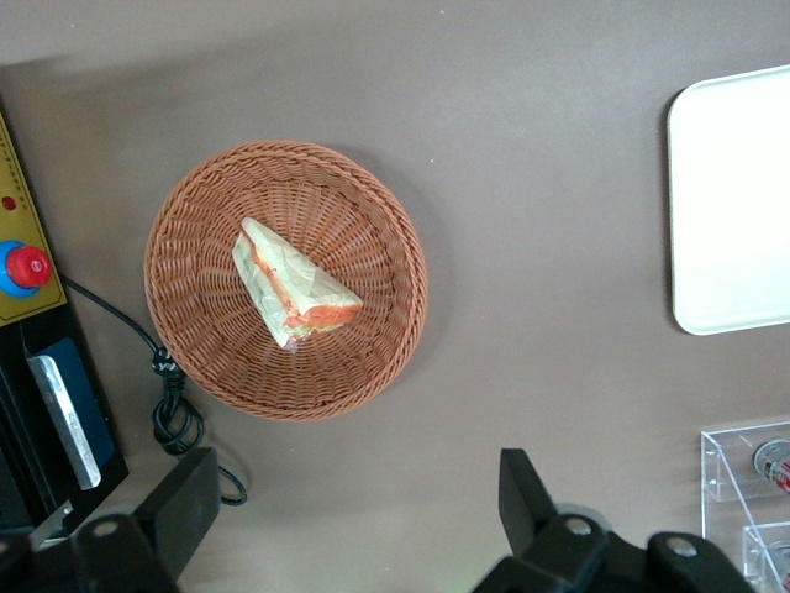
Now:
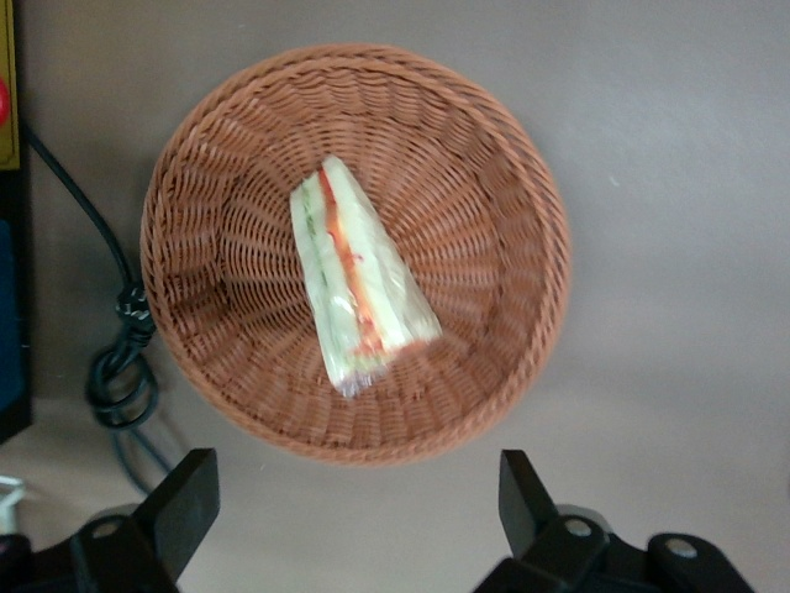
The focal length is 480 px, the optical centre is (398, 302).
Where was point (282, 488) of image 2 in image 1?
[310, 459]
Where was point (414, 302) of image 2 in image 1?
[323, 285]
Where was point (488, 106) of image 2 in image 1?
[318, 152]
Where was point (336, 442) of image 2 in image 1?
[323, 402]
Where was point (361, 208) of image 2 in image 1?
[269, 241]
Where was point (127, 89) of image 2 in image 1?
[114, 228]
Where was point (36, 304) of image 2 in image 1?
[105, 389]
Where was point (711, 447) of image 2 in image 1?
[590, 311]
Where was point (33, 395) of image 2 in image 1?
[123, 453]
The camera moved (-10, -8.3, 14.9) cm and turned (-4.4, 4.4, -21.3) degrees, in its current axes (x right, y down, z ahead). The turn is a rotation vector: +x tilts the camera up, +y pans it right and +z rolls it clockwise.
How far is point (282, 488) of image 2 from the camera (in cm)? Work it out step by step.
Match in image 1: (310, 459)
Lens distortion: small
Corrected for the turn = (310, 459) rotated by (4.4, -4.4, 21.3) degrees = (229, 374)
Disparity in y = 374 - 488 = -114 px
Pixels from centre = 374 - 302 = 72 px
Depth = (focal length × move down - pixels from centre × move ahead) / disparity = (480 × (-8.3) - 72 × 14.9) / (-114) = (-3984 - 1072.8) / (-114) = -5056.8 / (-114) = 44.4 cm
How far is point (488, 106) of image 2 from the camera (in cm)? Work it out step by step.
Match in image 1: (318, 152)
Lens distortion: small
Corrected for the turn = (318, 152) rotated by (4.4, -4.4, 21.3) degrees = (347, 82)
Disparity in x = 347 - 488 = -141 px
Pixels from centre = 347 - 398 = -51 px
Depth = (focal length × move right - pixels from centre × move ahead) / disparity = (480 × (-10) - (-51) × 14.9) / (-141) = (-4800 - (-759.9)) / (-141) = -4040.1 / (-141) = 28.7 cm
